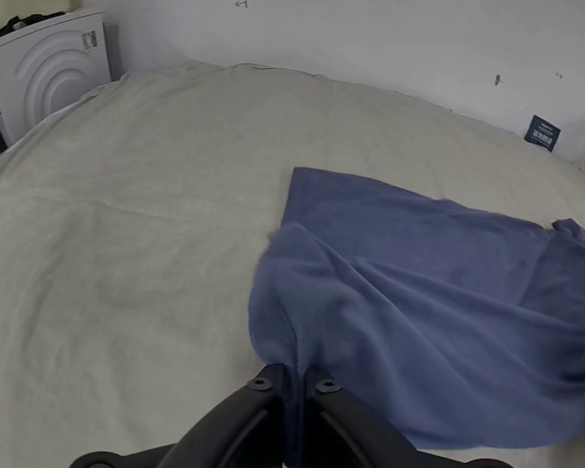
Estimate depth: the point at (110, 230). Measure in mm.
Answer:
The camera is 246 mm from the point at (110, 230).
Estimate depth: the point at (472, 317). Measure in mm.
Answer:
The camera is 193 mm from the point at (472, 317).
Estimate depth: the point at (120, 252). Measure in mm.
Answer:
The camera is 228 mm from the point at (120, 252).
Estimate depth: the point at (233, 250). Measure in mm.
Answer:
The camera is 241 mm from the point at (233, 250).
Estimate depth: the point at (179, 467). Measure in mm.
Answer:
The camera is 41 mm from the point at (179, 467).
